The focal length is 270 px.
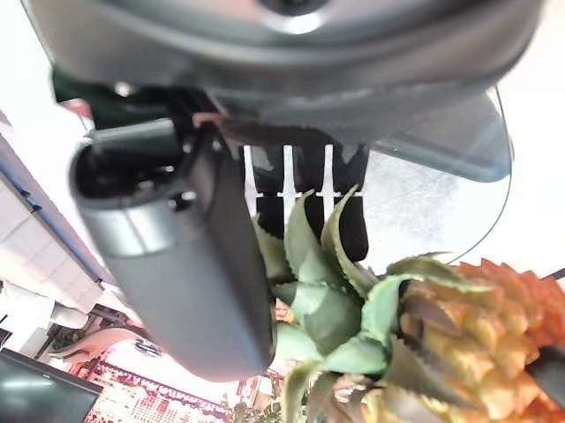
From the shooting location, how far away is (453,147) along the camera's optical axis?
353 millimetres

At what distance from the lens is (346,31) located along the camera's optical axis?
42 millimetres

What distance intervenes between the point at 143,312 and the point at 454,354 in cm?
10.6

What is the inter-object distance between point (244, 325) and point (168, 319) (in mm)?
19

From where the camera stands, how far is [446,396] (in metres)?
0.088

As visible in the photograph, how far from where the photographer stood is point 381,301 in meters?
0.099

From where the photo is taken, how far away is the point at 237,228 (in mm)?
68

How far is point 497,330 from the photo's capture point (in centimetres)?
10.5

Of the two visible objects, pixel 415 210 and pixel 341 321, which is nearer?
pixel 341 321

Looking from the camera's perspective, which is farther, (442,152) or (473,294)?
(442,152)

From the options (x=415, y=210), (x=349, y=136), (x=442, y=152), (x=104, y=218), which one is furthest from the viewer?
(x=415, y=210)

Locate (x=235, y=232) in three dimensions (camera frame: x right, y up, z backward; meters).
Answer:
(-0.011, -0.003, -0.066)

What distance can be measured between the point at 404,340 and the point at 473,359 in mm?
24

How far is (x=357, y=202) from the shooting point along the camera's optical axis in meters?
0.121

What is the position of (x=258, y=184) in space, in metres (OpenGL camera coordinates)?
(-0.011, 0.018, -0.129)

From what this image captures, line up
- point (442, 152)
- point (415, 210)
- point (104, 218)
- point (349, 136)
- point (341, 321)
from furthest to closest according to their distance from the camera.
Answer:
1. point (415, 210)
2. point (442, 152)
3. point (341, 321)
4. point (349, 136)
5. point (104, 218)

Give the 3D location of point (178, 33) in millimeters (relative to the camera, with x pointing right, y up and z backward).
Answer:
(-16, 30, -42)

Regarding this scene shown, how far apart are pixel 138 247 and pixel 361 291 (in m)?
0.087

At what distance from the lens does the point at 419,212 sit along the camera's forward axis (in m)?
0.838

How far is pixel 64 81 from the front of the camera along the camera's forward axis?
1.90 inches

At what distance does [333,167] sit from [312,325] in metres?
0.070

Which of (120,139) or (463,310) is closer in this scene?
(120,139)

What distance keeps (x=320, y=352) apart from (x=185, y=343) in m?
0.059
